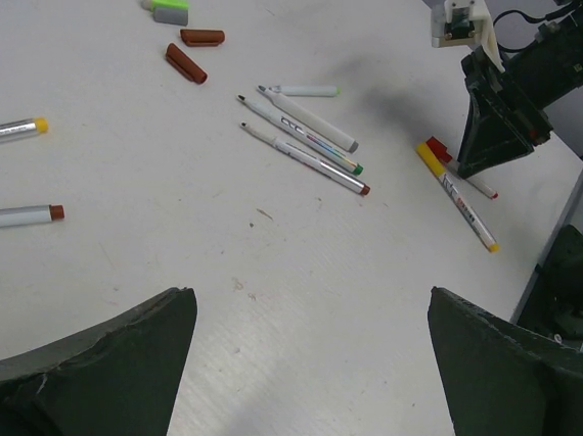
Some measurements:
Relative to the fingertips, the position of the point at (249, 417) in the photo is lower.
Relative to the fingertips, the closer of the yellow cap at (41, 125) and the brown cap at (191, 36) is the yellow cap.
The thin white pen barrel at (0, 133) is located 25.7 centimetres from the end effector's fingertips.
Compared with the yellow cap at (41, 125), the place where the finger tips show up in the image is lower.
